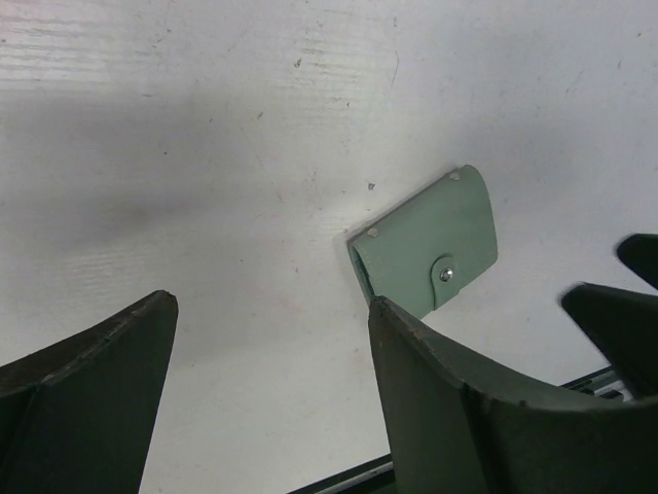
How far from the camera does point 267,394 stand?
0.28 meters

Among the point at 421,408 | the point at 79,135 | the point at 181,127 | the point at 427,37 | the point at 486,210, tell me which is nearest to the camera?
the point at 421,408

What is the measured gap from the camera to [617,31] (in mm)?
368

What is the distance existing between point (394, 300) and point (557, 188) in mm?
191

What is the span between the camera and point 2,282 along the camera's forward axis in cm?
18.2

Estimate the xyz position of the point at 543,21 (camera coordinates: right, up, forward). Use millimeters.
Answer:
(147, 155, 321)

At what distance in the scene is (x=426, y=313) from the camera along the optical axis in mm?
316

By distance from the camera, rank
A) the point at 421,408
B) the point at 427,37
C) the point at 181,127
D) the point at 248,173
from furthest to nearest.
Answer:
the point at 427,37 > the point at 248,173 > the point at 181,127 > the point at 421,408

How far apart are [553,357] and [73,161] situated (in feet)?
1.52

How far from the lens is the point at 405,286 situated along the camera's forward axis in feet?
0.97

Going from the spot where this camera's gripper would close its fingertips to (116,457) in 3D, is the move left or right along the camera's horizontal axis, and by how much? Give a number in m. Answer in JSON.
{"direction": "left", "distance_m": 0.028}

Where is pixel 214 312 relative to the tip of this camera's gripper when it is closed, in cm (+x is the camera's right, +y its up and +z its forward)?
(-4.5, -1.8, 9.7)

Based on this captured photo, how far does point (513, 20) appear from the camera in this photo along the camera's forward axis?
30.5cm

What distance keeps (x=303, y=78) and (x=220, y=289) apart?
0.12 meters

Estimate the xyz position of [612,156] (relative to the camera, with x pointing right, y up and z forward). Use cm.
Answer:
(24.9, 7.9, 41.7)

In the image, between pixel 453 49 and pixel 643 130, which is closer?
pixel 453 49

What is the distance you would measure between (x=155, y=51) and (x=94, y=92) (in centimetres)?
3.3

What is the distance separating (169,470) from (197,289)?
11.7 cm

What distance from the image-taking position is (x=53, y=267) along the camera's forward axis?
19.2 cm

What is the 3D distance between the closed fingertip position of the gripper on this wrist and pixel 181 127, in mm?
109

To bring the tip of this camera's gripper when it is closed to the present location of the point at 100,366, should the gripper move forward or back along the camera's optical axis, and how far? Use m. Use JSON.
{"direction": "back", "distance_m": 0.061}

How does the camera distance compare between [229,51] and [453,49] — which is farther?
[453,49]

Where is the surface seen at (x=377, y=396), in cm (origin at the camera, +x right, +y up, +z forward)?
(3.6, -11.3, 34.1)

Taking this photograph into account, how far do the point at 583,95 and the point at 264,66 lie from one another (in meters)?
0.28

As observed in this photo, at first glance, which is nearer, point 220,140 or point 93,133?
point 93,133

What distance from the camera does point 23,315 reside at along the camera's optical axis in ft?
0.62

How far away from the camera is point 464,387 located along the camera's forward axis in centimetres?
7.6
